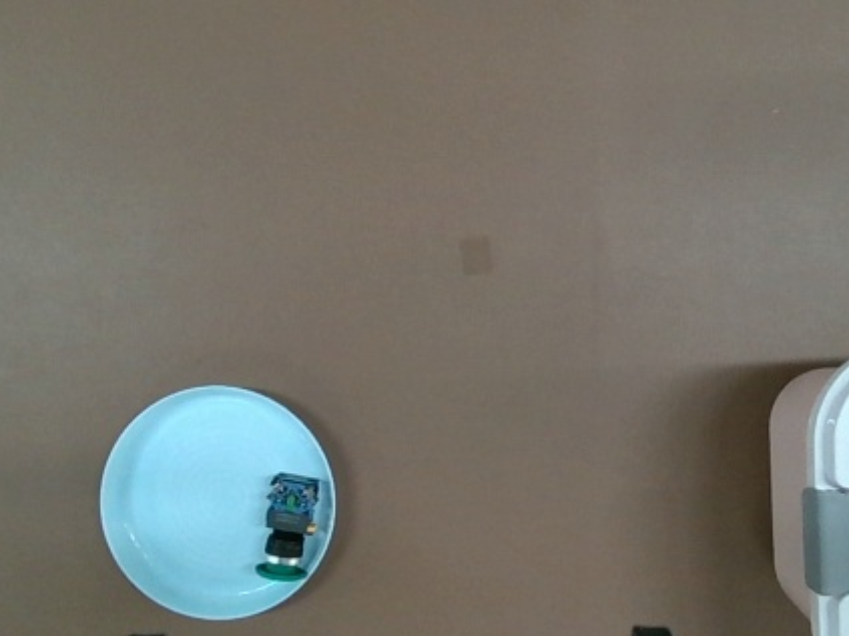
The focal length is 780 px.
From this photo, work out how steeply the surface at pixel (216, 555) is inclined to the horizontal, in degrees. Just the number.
0

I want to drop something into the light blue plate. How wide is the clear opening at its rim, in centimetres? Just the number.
17.4

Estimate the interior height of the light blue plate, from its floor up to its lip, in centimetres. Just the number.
1.5

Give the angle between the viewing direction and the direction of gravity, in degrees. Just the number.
2

